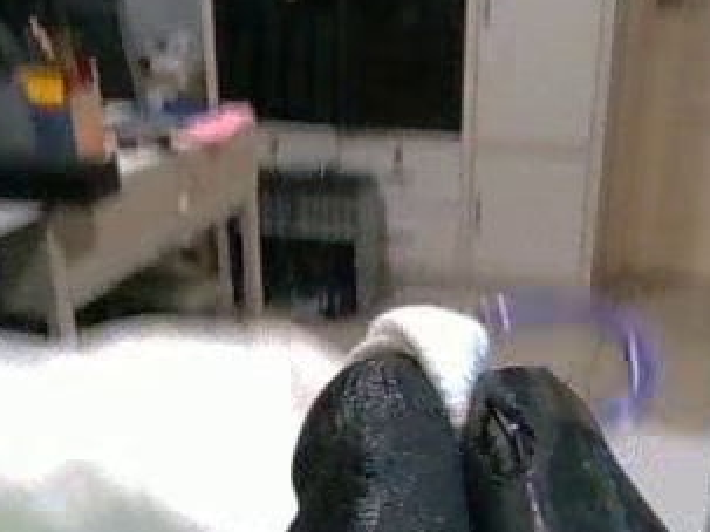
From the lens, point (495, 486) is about 72 mm away.
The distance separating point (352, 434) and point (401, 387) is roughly 9 mm.
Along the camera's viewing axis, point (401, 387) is 83 mm out.
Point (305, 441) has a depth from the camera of 83 mm.
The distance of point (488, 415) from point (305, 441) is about 16 mm.
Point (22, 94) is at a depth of 1099 mm.
